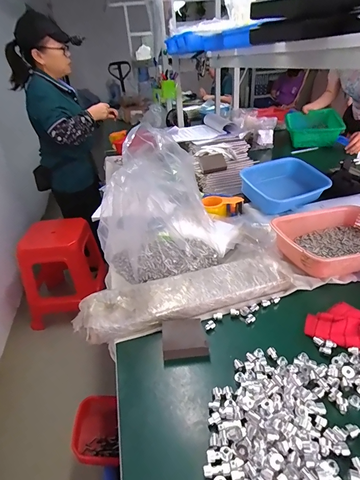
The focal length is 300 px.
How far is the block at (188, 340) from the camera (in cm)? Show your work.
Edge pixels: (162, 340), (206, 340)
True span: about 8.3 cm
Span in pixels = 206 - 162 = 44 px
Distance from the camera = focal length * true span / span in pixels = 300 * 8.3 / 44 = 56.6 cm
